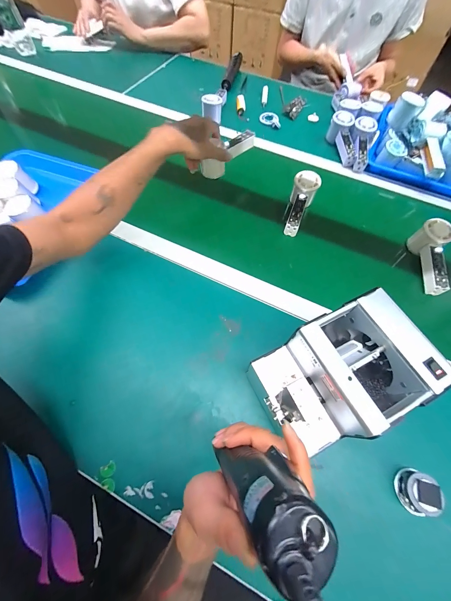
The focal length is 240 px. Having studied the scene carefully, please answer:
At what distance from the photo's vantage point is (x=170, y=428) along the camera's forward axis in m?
0.351

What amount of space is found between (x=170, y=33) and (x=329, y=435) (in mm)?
1366

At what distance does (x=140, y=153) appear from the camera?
38.8 cm

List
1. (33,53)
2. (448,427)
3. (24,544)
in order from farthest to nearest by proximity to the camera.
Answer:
(33,53) > (448,427) > (24,544)

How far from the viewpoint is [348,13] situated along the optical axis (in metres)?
0.877

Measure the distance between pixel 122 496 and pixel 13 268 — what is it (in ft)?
1.059

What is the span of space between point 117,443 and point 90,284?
284 millimetres

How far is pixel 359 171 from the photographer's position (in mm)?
645

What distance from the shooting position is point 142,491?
0.320 metres

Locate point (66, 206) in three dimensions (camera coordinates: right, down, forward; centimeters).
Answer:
(-24.3, -14.4, 37.4)

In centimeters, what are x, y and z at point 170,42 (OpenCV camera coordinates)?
(-20.8, -97.0, 91.9)

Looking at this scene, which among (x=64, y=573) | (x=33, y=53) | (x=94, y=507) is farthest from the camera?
(x=33, y=53)

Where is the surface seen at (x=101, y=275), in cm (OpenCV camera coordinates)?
(-24.1, -4.8, 47.5)

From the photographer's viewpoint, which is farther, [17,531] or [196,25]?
[196,25]

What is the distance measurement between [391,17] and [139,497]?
156.2 cm

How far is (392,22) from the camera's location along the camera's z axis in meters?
0.888

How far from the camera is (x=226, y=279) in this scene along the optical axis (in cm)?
47.5

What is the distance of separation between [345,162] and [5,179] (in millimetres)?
795

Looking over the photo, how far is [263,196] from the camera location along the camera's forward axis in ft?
1.996

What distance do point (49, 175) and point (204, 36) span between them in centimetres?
82.3

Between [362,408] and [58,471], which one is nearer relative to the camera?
[362,408]

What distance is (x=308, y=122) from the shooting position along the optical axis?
30.49 inches

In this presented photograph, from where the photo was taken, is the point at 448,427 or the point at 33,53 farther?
the point at 33,53
